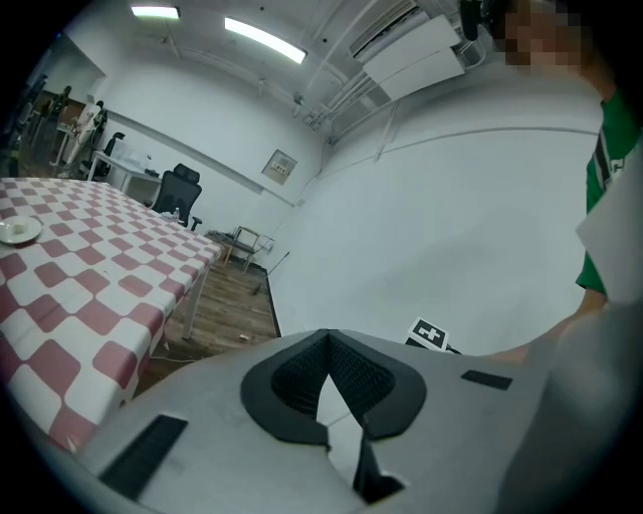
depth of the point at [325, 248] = 1.416 meters
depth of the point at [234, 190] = 2.323 meters
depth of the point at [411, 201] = 0.828 meters
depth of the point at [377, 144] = 1.443 meters
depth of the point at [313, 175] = 2.816 meters
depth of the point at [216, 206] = 2.264 meters
